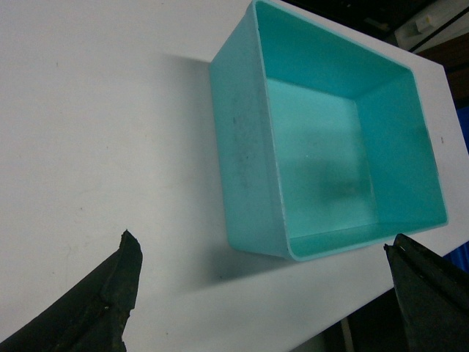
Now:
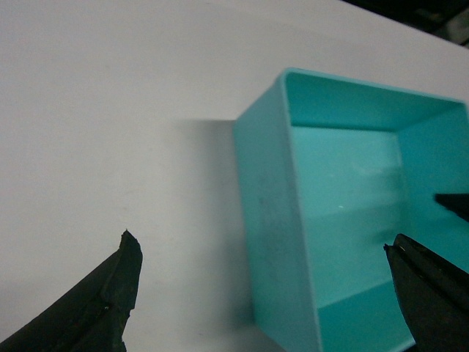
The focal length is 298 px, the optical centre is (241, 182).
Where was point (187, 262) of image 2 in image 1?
[150, 262]
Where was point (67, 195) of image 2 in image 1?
[15, 196]
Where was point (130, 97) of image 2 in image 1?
[83, 95]
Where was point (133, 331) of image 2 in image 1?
hidden
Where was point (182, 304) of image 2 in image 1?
[146, 305]
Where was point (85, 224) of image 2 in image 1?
[37, 226]
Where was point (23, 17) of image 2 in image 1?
out of view
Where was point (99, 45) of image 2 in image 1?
[48, 41]
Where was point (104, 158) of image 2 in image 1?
[57, 157]
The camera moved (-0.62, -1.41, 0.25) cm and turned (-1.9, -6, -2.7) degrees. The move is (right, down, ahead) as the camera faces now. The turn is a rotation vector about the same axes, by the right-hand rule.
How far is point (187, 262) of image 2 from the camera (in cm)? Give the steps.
In image 1: (150, 262)
Lens distortion: small
Without the rotation = (150, 262) rotated by (1.9, 6, 2.7) degrees = (180, 246)
Disparity in y = 246 − 262 = -16 px
Pixels from centre = 246 − 182 = 64 px
Depth = (focal length × move down − pixels from centre × move ahead) ÷ disparity = (298 × (-1.41) − 64 × 0.25) ÷ (-16) = (-420.18 − 16) ÷ (-16) = -436.18 ÷ (-16) = 27.3 cm
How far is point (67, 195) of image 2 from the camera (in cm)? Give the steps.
In image 1: (15, 196)
Lens distortion: small
Without the rotation = (15, 196) rotated by (1.9, 6, 2.7) degrees = (61, 176)
Disparity in y = 176 − 195 = -19 px
Pixels from centre = 176 − 182 = -6 px
Depth = (focal length × move down − pixels from centre × move ahead) ÷ disparity = (298 × (-1.41) − (-6) × 0.25) ÷ (-19) = (-420.18 − (-1.5)) ÷ (-19) = -418.68 ÷ (-19) = 22.0 cm
